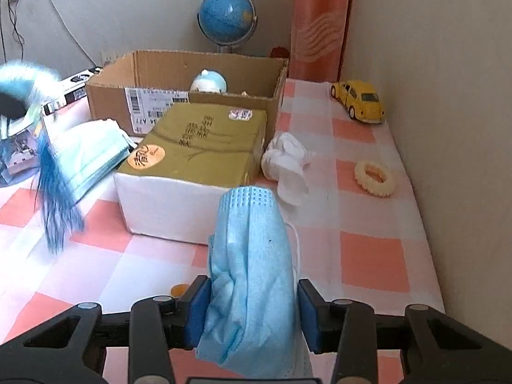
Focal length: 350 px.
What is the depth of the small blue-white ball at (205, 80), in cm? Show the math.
Real size ≈ 4.2 cm
Opposite edges: (193, 80), (226, 82)
Apparent size = √((226 - 193)² + (82 - 80)²) = 33 px
Depth = focal length · real size / apparent size = 350 · 4.2 / 33 = 44.5 cm
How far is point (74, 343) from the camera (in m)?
0.07
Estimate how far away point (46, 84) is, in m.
0.17
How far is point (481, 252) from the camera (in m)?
0.20
